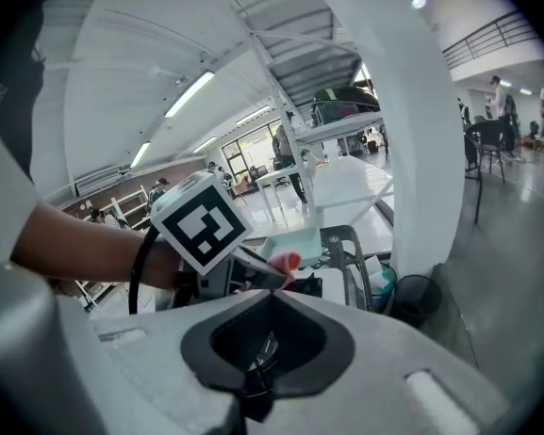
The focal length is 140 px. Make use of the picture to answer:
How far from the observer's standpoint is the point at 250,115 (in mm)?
3858

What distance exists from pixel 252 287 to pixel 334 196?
33.90 inches

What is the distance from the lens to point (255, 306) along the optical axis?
0.079 metres

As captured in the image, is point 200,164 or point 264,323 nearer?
point 264,323

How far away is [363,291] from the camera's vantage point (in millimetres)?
247

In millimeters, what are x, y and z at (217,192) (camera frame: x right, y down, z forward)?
(-46, -21, 113)

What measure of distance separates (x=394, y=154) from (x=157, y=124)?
12.860 feet

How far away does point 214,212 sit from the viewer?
0.113 meters

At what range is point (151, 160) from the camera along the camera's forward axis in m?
3.771

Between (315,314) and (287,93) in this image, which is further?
(287,93)

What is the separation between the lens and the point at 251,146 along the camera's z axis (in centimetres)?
490.3

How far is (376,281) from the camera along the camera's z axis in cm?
55.9

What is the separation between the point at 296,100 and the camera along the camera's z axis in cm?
110.6

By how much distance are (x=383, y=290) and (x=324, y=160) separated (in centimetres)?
221.3

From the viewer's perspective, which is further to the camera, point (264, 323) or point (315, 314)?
point (264, 323)

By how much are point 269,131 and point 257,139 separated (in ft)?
1.672

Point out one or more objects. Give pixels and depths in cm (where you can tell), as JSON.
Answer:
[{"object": "dark bin", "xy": [414, 298]}, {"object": "cloth", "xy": [288, 261], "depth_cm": 20.0}]

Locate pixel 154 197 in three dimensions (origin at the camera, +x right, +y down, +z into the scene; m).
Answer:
(-2.493, -0.438, 2.494)
